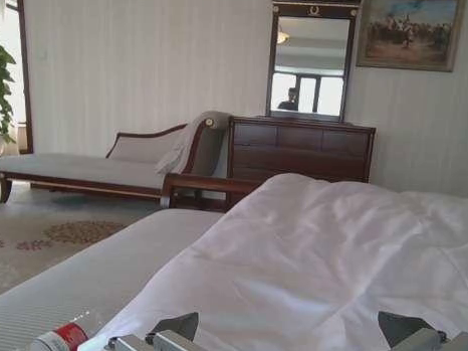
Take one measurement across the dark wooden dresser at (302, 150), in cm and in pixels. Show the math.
Physical size ≈ 112.5 cm
Endpoints: (229, 148), (371, 152)
Size in pixels = sqrt((371 - 229)^2 + (152 - 148)^2) = 142 px
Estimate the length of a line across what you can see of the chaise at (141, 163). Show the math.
Physical size ≈ 190.9 cm
Endpoints: (0, 195), (221, 146)
Size in pixels = sqrt((221 - 0)^2 + (195 - 146)^2) = 226 px
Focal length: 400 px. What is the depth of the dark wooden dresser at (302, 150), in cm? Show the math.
Distance = focal length * physical size / size in pixels = 400 * 112.5 / 142 = 316.9 cm
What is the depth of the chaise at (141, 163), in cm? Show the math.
Distance = focal length * physical size / size in pixels = 400 * 190.9 / 226 = 337.9 cm
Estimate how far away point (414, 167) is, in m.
3.532
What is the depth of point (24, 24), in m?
3.648
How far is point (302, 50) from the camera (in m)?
3.378
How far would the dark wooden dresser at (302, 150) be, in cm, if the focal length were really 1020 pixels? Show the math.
Distance = focal length * physical size / size in pixels = 1020 * 112.5 / 142 = 808.1 cm
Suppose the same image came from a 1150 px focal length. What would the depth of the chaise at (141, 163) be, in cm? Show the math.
Distance = focal length * physical size / size in pixels = 1150 * 190.9 / 226 = 971.4 cm
